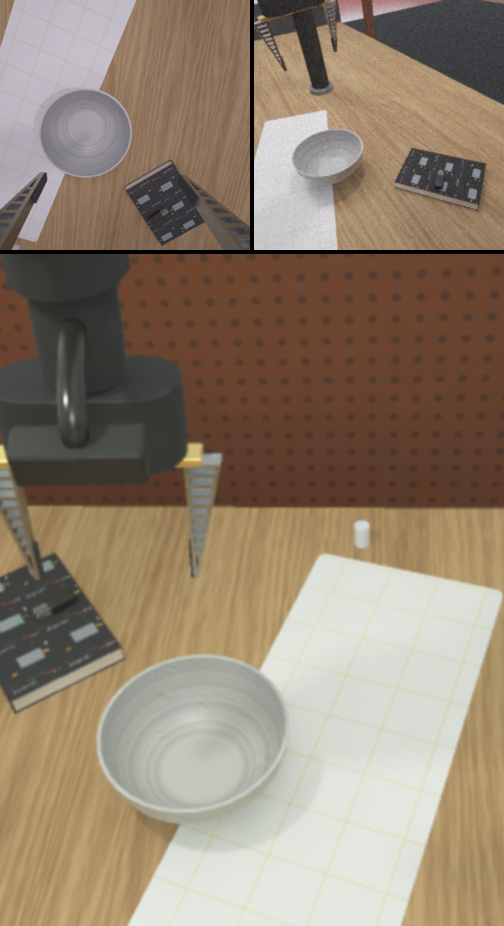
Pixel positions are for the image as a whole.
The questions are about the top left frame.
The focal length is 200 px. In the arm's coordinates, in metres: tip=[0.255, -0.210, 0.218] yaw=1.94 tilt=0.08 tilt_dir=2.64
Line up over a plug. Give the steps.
Plug: pixel (157, 215)
Where the gripper would land: (97, 116)
Offset right in the picture ~ 0.136 m
Offset up in the picture ~ -0.217 m
Picture right, in the arm's axes = (cos(yaw), sin(yaw)) = (cos(1.94), sin(1.94)) = (-0.361, 0.933)
Picture up, in the arm's axes = (-sin(yaw), cos(yaw)) = (-0.933, -0.361)
Move = offset right * picture right + offset up * picture up = 0.136 * (-0.361, 0.933) + (-0.217) * (-0.933, -0.361) = (0.153, 0.205) m
New position = tip + move = (0.255, -0.210) + (0.153, 0.205) = (0.408, -0.005) m
Length of the move = sqrt(0.153**2 + 0.205**2) = 0.256 m
Lined up already (within 0.02 m)? 0.256 >= 0.02, so no
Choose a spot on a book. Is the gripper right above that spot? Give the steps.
Book: pixel (163, 195)
Where the gripper would land: (97, 116)
Offset right in the picture ~ 0.148 m
Offset up in the picture ~ -0.175 m
Picture right, in the arm's axes = (cos(yaw), sin(yaw)) = (cos(1.94), sin(1.94)) = (-0.361, 0.933)
Picture up, in the arm's axes = (-sin(yaw), cos(yaw)) = (-0.933, -0.361)
Move = offset right * picture right + offset up * picture up = 0.148 * (-0.361, 0.933) + (-0.175) * (-0.933, -0.361) = (0.110, 0.201) m
New position = tip + move = (0.255, -0.210) + (0.110, 0.201) = (0.365, -0.009) m
Length of the move = sqrt(0.110**2 + 0.201**2) = 0.229 m
Lined up (within 0.02 m)? 0.229 >= 0.02, so no
